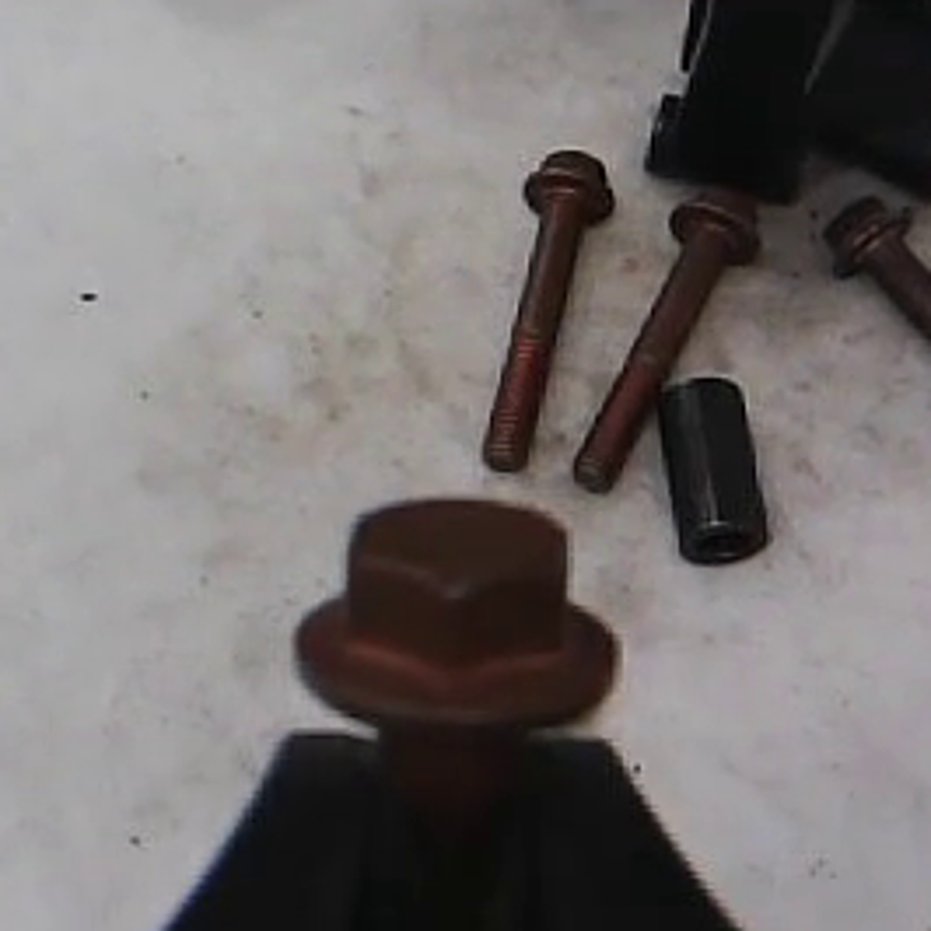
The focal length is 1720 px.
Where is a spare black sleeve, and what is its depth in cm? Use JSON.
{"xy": [715, 474], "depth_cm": 33.6}
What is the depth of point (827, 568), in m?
0.341
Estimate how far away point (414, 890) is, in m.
0.103
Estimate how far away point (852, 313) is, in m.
0.374
